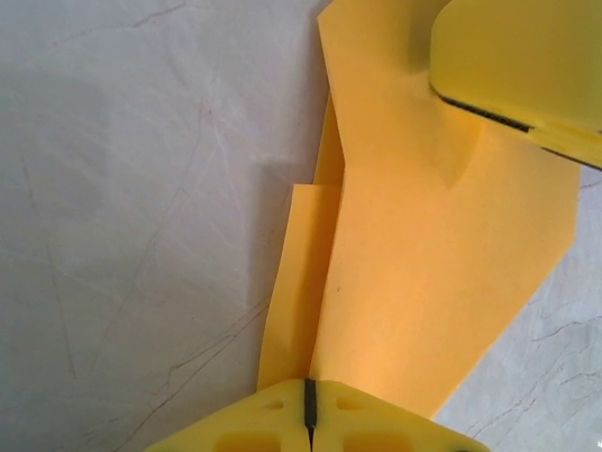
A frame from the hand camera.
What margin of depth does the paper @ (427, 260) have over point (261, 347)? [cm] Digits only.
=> 2.1
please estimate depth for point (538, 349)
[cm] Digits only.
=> 14.9
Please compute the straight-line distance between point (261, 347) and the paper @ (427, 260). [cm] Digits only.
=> 4.7
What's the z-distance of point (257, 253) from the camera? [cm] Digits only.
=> 8.4
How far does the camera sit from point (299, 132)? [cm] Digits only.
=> 8.5
